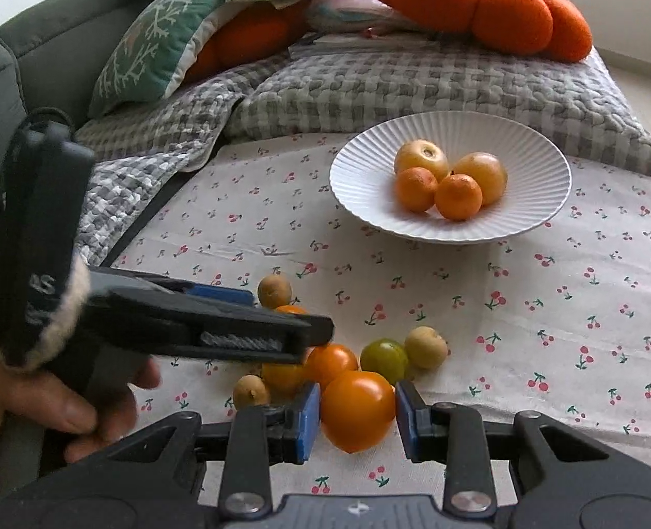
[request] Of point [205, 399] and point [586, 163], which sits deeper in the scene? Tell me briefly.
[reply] Ranking point [205, 399] and point [586, 163] by depth, the farther comes out as point [586, 163].
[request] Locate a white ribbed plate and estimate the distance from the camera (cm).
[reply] [360, 193], 32.9 centimeters
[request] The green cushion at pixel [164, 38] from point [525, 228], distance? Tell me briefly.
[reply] Point [525, 228] lies at a distance from the green cushion at pixel [164, 38] of about 60.8 centimeters.
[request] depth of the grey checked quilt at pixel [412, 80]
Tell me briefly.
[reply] The camera is separated from the grey checked quilt at pixel [412, 80] by 42.8 centimeters.
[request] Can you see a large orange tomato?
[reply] yes
